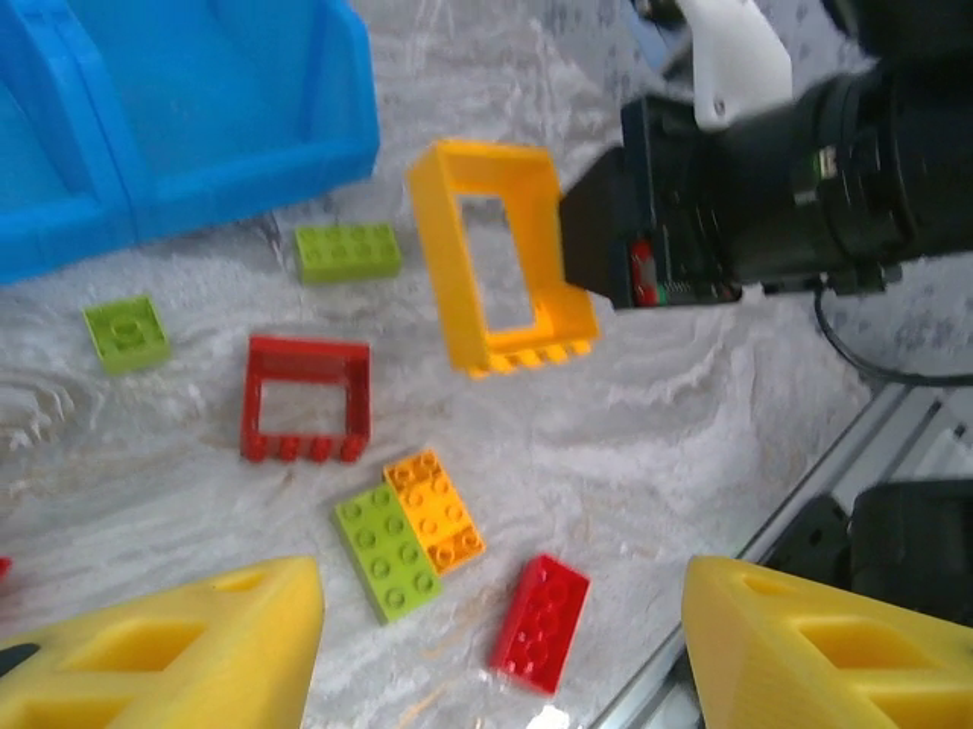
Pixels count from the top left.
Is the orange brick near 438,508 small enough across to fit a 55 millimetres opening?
Yes
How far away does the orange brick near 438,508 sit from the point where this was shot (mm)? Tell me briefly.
322 millimetres or so.
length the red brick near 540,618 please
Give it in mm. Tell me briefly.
Roughly 63 millimetres.
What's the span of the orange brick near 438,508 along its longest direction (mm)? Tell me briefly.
Roughly 63 millimetres at its longest.
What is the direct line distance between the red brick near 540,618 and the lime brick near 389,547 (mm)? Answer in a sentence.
My estimate is 88 millimetres.
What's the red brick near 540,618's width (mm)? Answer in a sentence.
It's about 37 millimetres across.
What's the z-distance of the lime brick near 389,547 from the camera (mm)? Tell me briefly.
Somewhere near 302 millimetres.
